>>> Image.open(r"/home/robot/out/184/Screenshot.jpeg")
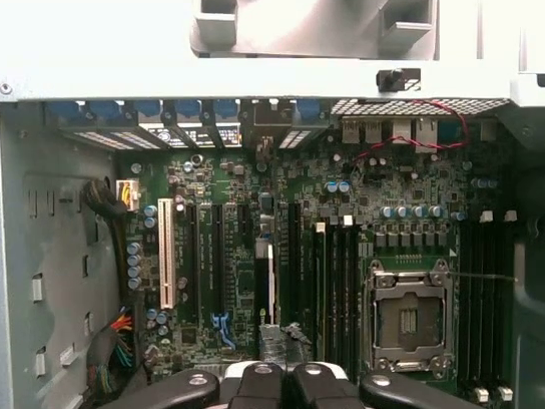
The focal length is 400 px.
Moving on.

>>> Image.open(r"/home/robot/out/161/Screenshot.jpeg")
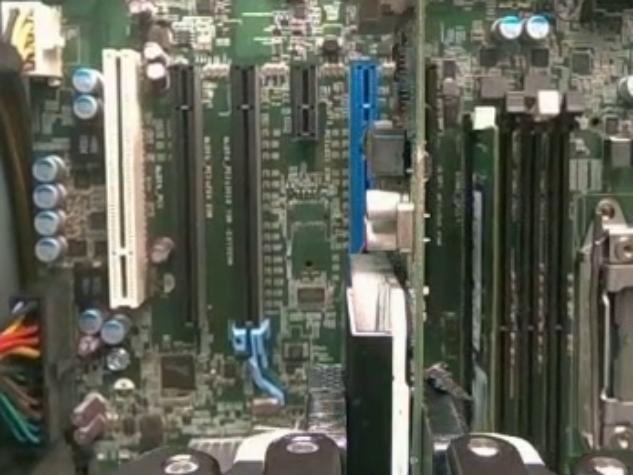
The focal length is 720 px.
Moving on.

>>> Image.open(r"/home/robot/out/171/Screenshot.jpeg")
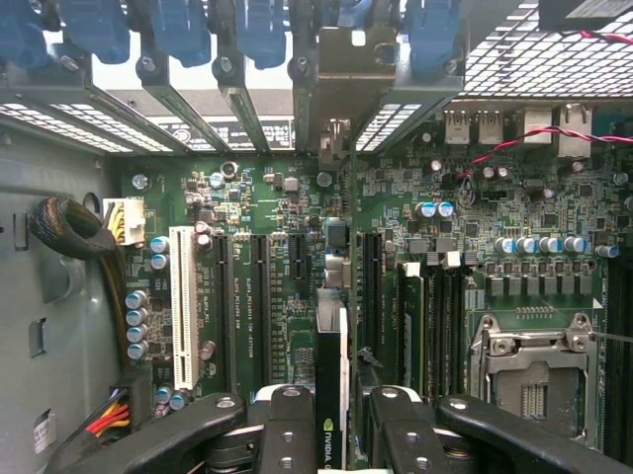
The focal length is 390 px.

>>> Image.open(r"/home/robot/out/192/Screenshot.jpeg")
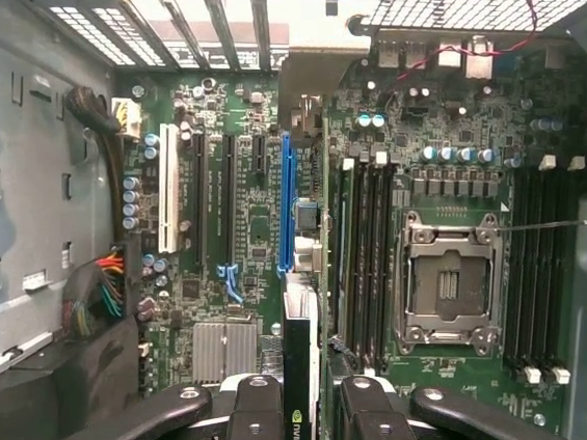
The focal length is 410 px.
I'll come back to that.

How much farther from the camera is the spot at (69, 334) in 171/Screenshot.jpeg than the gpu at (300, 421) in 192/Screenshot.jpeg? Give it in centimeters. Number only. 5.4
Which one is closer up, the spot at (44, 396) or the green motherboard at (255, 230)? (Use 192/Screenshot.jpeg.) spot at (44, 396)
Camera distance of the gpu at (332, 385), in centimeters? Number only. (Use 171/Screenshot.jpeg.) 12.5
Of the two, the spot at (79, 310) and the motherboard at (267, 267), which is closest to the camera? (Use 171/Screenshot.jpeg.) spot at (79, 310)
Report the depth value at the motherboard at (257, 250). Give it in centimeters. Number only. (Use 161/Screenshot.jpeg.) 25.1
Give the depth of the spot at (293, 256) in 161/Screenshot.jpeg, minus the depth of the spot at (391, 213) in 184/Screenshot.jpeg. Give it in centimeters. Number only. -6.7
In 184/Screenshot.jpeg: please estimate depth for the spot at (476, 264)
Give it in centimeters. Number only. 33.1
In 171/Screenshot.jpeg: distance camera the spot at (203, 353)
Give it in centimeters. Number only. 21.2
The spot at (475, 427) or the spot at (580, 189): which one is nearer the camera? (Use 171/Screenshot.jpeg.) spot at (475, 427)
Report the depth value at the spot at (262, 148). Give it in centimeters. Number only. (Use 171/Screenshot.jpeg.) 20.0
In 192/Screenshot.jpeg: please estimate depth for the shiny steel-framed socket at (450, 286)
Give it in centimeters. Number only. 29.2
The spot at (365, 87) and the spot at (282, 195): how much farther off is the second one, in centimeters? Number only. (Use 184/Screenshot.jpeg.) 14.9
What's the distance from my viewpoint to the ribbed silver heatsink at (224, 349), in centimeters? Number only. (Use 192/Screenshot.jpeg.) 28.6
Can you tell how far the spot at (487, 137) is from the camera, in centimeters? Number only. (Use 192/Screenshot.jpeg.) 28.9
